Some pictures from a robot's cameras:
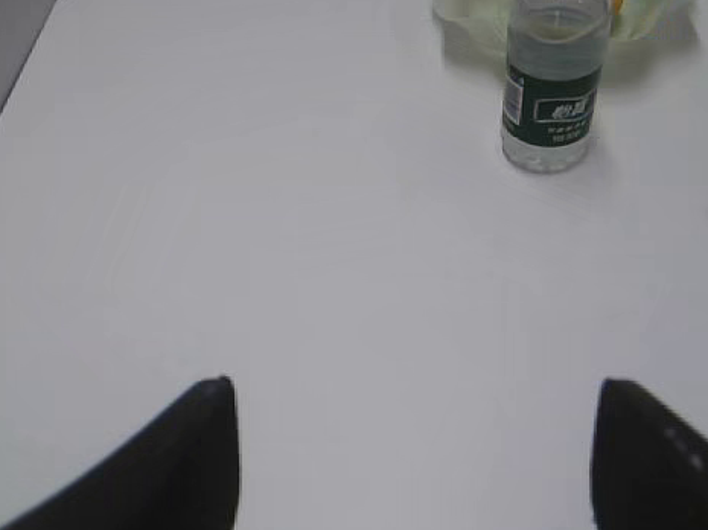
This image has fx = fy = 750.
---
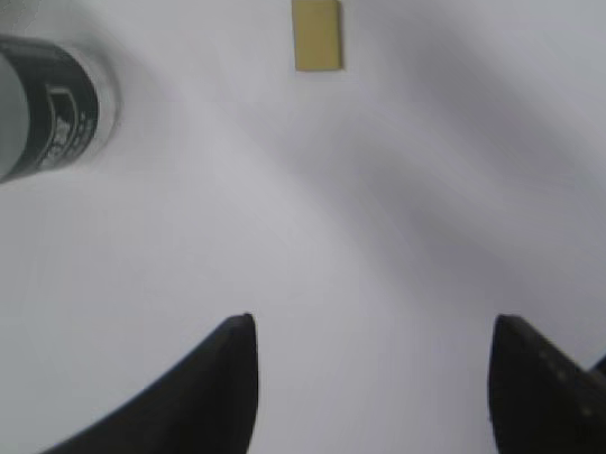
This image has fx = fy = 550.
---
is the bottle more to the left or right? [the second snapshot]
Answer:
left
